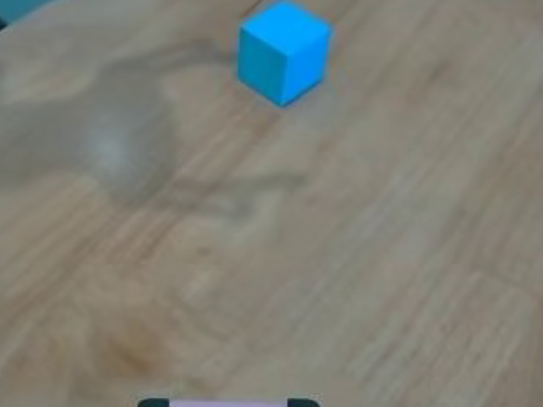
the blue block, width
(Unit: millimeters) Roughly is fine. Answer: 47 mm
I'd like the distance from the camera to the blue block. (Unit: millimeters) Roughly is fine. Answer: 311 mm
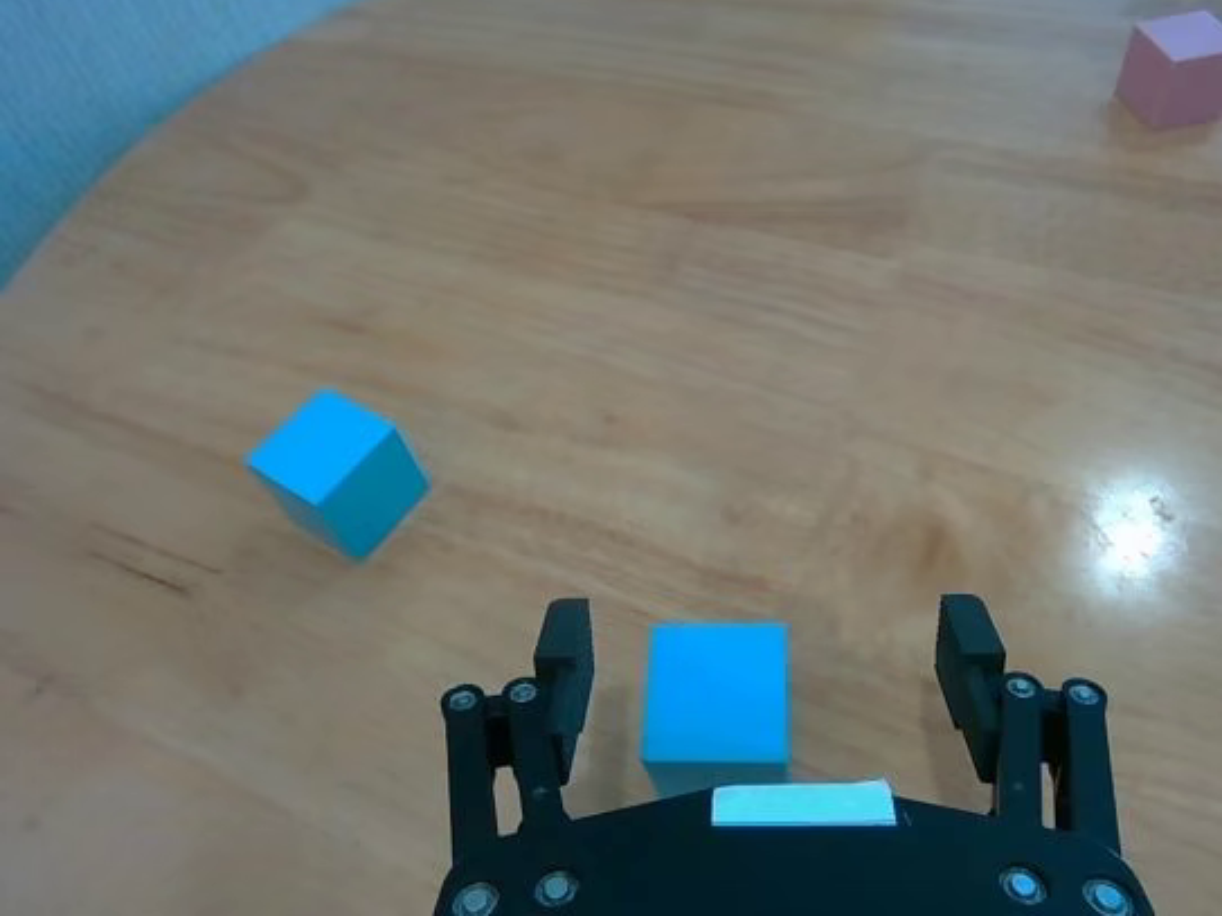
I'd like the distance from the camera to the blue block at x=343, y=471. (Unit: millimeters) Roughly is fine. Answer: 234 mm
